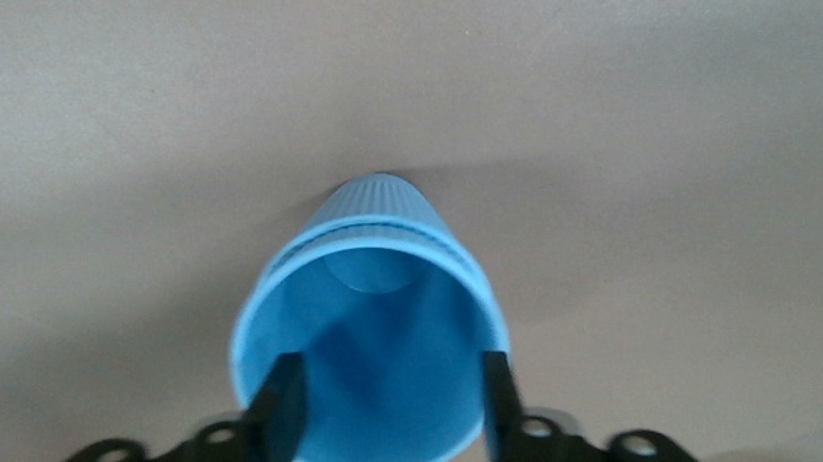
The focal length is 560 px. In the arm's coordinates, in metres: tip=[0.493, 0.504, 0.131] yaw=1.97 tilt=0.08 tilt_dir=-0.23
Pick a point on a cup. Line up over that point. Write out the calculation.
Cup: pixel (389, 310)
Spot straight below the gripper: (416, 254)
Gap right in the picture ≈ -0.012 m
Gap up in the picture ≈ -0.020 m
Picture right, in the arm's axes = (cos(yaw), sin(yaw)) = (cos(1.97), sin(1.97)) = (-0.389, 0.921)
Picture up, in the arm's axes = (-sin(yaw), cos(yaw)) = (-0.921, -0.389)
Move = gap right * picture right + gap up * picture up = -0.012 * (-0.389, 0.921) + (-0.020) * (-0.921, -0.389) = (0.023, -0.003) m
Target = tip + move = (0.493, 0.504) + (0.023, -0.003) = (0.516, 0.501) m
Length of the move = sqrt(0.023^2 + (-0.003)^2) = 0.023 m
Lined up already (within 0.02 m)? 0.023 >= 0.02, so no
